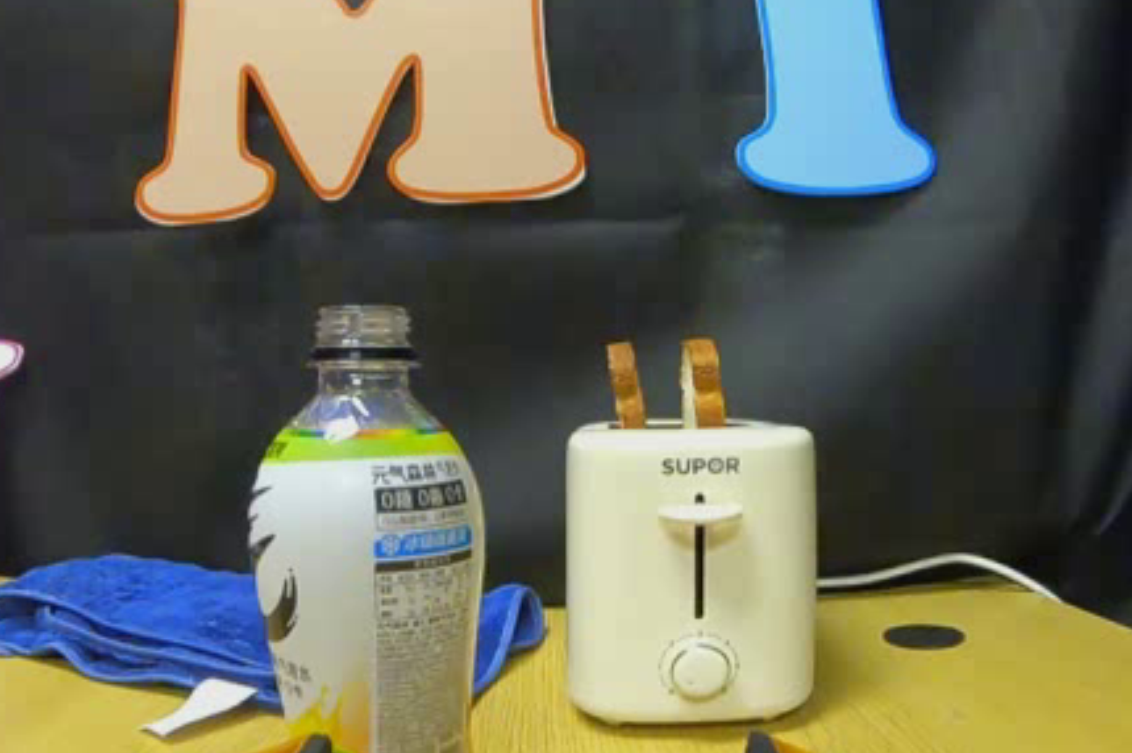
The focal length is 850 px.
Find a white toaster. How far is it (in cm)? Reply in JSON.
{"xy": [688, 493], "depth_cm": 43.1}
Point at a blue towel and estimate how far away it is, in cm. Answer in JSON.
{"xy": [148, 620], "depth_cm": 51.5}
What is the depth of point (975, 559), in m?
0.675
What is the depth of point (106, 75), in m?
0.697
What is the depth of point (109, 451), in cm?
76.2
